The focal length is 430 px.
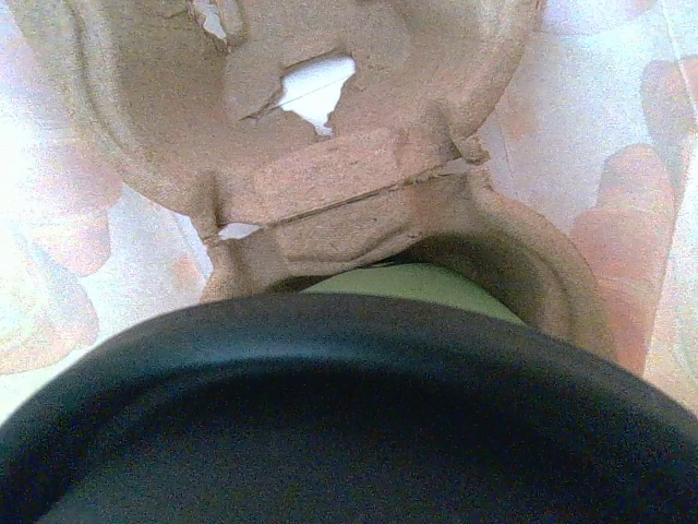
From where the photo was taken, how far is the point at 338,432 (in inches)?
1.99

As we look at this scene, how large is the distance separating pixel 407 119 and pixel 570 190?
50 millimetres

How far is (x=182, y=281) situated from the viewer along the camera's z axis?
132 millimetres

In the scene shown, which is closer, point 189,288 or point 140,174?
point 140,174

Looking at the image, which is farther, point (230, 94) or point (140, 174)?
point (230, 94)

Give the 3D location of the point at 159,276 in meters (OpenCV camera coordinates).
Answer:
(-0.061, 0.006, 0.133)

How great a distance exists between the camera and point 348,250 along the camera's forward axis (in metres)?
0.097

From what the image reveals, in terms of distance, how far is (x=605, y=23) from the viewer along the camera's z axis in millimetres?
104

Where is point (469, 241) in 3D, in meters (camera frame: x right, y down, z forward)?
(0.029, -0.004, 0.105)

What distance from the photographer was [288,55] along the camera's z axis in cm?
12.3

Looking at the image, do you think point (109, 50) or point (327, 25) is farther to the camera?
point (327, 25)

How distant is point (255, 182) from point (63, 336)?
0.095 metres

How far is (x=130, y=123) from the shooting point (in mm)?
100

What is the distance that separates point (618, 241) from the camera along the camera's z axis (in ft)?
0.395

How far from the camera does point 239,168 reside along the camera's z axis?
106 mm

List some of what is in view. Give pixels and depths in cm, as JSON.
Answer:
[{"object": "pulp carrier tray", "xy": [327, 186], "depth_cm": 9.8}, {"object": "takeout coffee", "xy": [327, 427], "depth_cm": 5.1}]

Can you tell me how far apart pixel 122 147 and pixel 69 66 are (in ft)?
0.068

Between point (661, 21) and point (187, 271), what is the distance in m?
0.143
